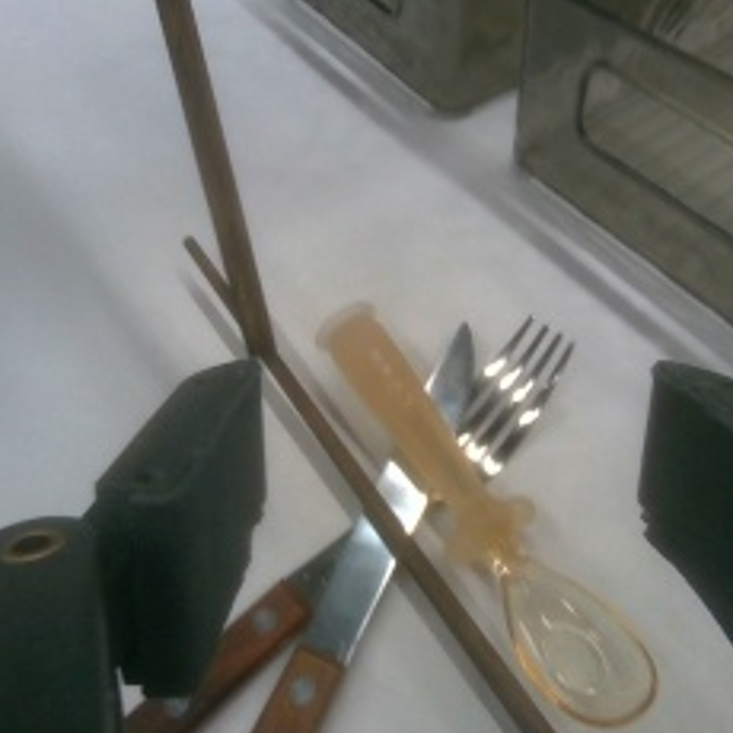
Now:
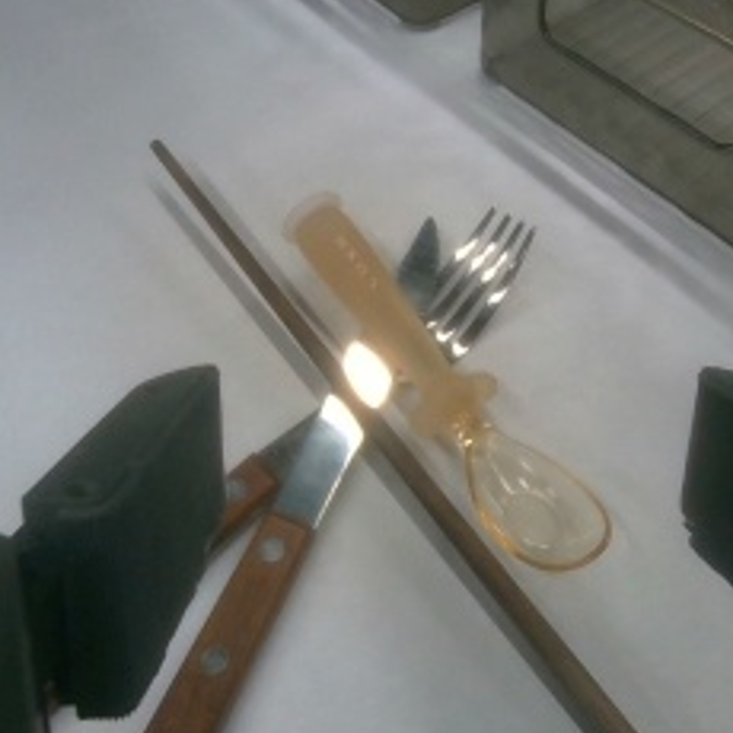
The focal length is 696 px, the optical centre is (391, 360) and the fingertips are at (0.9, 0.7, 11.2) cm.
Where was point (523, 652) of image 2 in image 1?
out of view
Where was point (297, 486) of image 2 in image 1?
[329, 616]
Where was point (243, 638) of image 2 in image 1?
out of view
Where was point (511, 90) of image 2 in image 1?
[544, 183]
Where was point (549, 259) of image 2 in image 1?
[585, 367]
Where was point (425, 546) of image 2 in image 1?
[460, 685]
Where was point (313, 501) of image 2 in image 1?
[345, 634]
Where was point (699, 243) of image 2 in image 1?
out of view
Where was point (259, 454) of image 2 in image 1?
[289, 579]
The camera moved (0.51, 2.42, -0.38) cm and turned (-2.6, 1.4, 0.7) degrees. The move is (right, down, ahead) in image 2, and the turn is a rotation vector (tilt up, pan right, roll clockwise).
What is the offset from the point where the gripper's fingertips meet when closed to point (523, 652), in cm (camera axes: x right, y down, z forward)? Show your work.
Same point in image 1: out of view, so can't triangulate
Depth ≈ 16.3 cm
Right of the camera = (x - centre x) × depth / focal length = (523 - 391) × 16.3 / 696 = 3.1 cm
Down from the camera = (y - centre y) × depth / focal length = (652 - 360) × 16.3 / 696 = 6.8 cm
Offset = (right, down, depth) - fingertips = (3.1, 6.8, 16.3) - (0.9, 0.7, 11.2) = (2.2, 6.1, 5.1) cm
Would closing now pinch that exact spot? no
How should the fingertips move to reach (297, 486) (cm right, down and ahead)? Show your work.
Same point in image 1: (329, 616)
Lens distortion: small
Without the rotation = (329, 616) rotated by (2.6, -1.4, -0.7) degrees = (316, 582)
Shift in y = 582 - 486 = 96 px
Pixels from centre = 582 - 360 = 222 px
Depth = (focal length × move down - pixels from centre × move ahead) / shift = (696 × 2.42 - 222 × (-0.38)) / 96 = (1684.32 - (-84.36)) / 96 = 1768.68 / 96 = 18.4 cm
Right of the camera = (x - centre x) × depth / focal length = (297 - 391) × 18.4 / 696 = -2.5 cm
Down from the camera = (y - centre y) × depth / focal length = (486 - 360) × 18.4 / 696 = 3.3 cm
Offset = (right, down, depth) - fingertips = (-2.5, 3.3, 18.4) - (0.9, 0.7, 11.2) = (-3.4, 2.6, 7.2) cm
Would closing now pinch that exact spot? no
